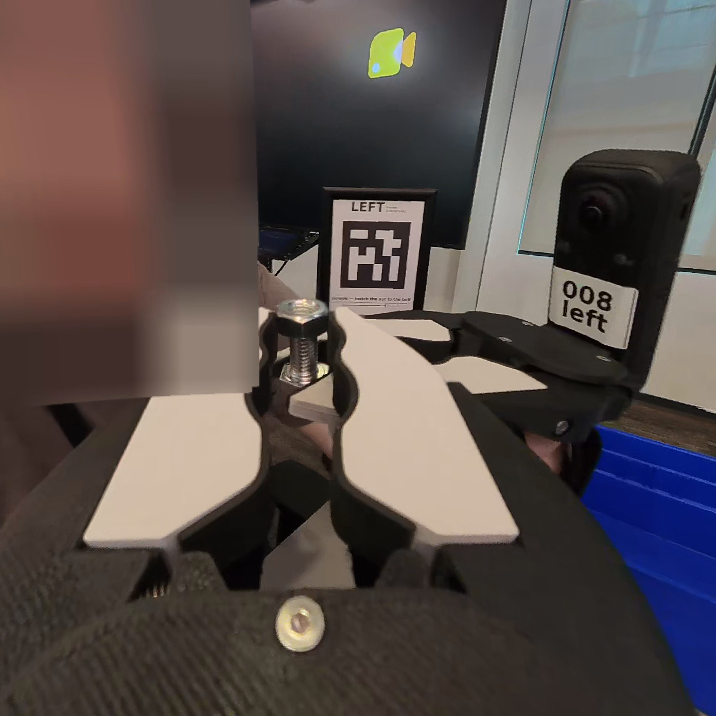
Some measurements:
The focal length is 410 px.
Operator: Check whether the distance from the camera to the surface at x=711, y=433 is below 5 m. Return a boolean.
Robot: True
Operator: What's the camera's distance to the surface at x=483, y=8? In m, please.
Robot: 1.201
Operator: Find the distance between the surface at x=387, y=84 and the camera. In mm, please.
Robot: 1386
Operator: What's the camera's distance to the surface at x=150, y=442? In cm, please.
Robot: 7.6
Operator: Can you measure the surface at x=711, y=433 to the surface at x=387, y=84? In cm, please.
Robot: 233.0
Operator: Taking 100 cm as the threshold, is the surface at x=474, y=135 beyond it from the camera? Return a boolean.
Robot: True
